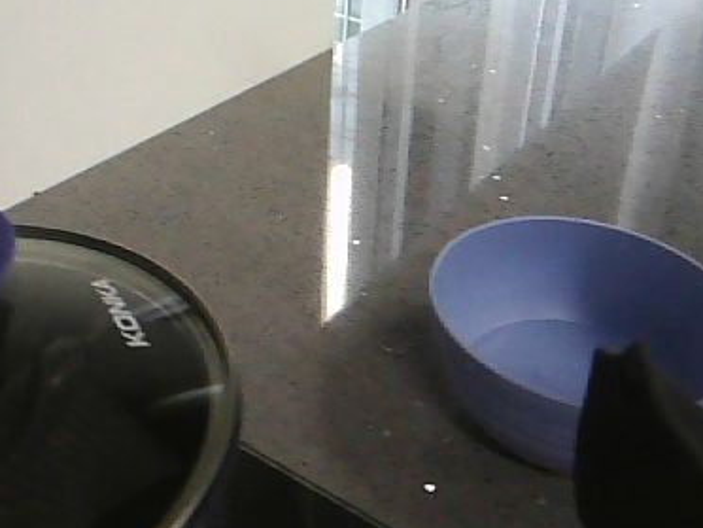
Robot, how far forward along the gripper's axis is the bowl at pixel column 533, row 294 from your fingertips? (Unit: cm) Moving straight along its axis, the tool tip reaches the level of the bowl at pixel column 533, row 294 after 34.3 centimetres.
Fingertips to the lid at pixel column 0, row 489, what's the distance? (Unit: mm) The separation between the fingertips and the lid at pixel column 0, row 489 measures 46 millimetres.
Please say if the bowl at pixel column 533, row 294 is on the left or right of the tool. Relative to the end effector, the bowl at pixel column 533, row 294 falls on the right.
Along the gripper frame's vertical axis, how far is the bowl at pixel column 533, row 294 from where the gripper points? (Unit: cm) For the arm to point straight at the bowl at pixel column 533, row 294, its up/down shift in the gripper frame is 18.0 centimetres down.
